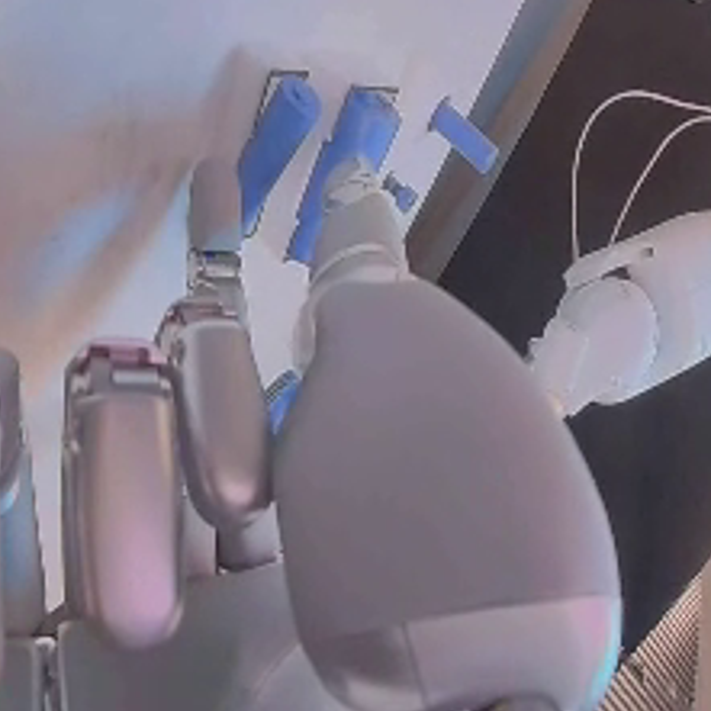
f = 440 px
> Camera distance of point (11, 188)?
(a) 0.076 meters
(b) 0.120 meters
(a) 0.076 meters
> Say the depth of point (423, 14).
(a) 0.182 meters
(b) 0.341 meters
(a) 0.182 meters
> Work out how much farther point (522, 8) lies from the camera than point (172, 1) does.
(a) 0.214 meters
(b) 0.577 meters
(c) 0.351 meters
(a) 0.214 meters
> depth from camera for point (24, 339)
(a) 0.105 meters
(b) 0.065 meters
(a) 0.105 meters
